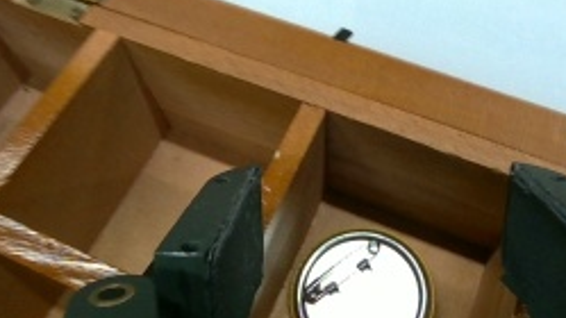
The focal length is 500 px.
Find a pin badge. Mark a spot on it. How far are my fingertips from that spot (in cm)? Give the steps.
Where the fingertips would meet: at (381, 196), depth ~ 11.2 cm
Pin badge: at (364, 298), depth ~ 14.7 cm
Forward = object depth - fingertip depth = 14.7 - 11.2 = 3.5 cm
Right of the fingertips ~ -0.2 cm
Down from the fingertips ~ 3.3 cm
Straight-line distance = sqrt(forward**2 + right**2 + down**2) = sqrt(3.5**2 + (-0.2)**2 + 3.3**2) = 4.8 cm
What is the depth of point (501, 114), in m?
0.130
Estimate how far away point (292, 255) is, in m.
0.149
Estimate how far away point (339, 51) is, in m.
0.140
